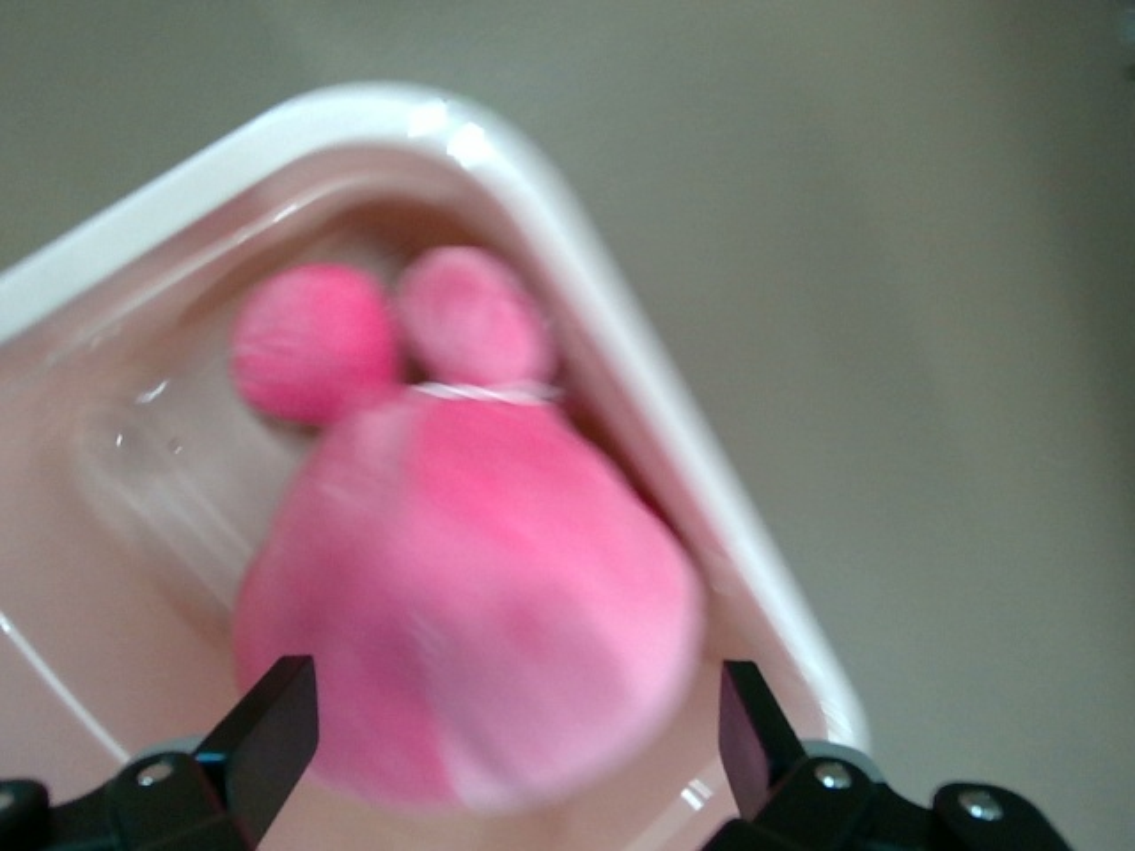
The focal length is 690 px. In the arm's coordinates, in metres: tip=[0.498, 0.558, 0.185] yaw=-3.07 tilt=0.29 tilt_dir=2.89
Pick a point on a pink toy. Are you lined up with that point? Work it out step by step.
Pink toy: at (493, 610)
Going straight down, the gripper lands at: (501, 615)
Error right in the picture ≈ -0.002 m
Error up in the picture ≈ 0.001 m
Picture right, in the arm's axes = (cos(yaw), sin(yaw)) = (cos(-3.07), sin(-3.07)) = (-0.997, -0.072)
Picture up, in the arm's axes = (-sin(yaw), cos(yaw)) = (0.072, -0.997)
Move = error right * picture right + error up * picture up = -0.002 * (-0.997, -0.072) + 0.001 * (0.072, -0.997) = (0.002, -0.001) m
Target = tip + move = (0.498, 0.558) + (0.002, -0.001) = (0.500, 0.557) m
Distance to move = sqrt(0.002^2 + (-0.001)^2) = 0.002 m
Lined up (within 0.02 m)? 0.002 < 0.02, so yes
